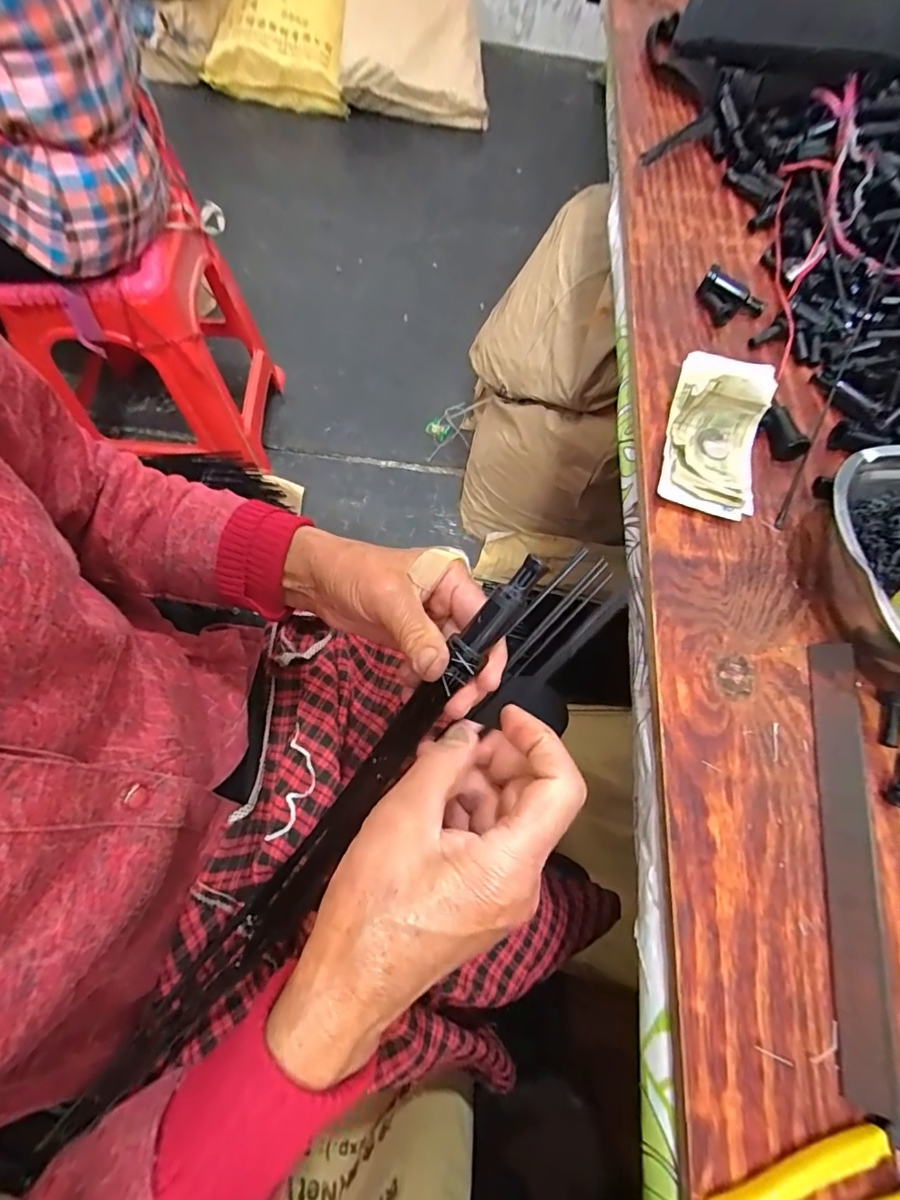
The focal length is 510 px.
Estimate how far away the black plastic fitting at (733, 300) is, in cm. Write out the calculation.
Endpoints: (710, 267), (759, 316)
True size ~ 6.8 cm
Apparent size = sqrt((759 - 710)**2 + (316 - 267)**2) = 69 px
Depth = focal length * true size / apparent size = 510 * 6.8 / 69 = 50.3 cm
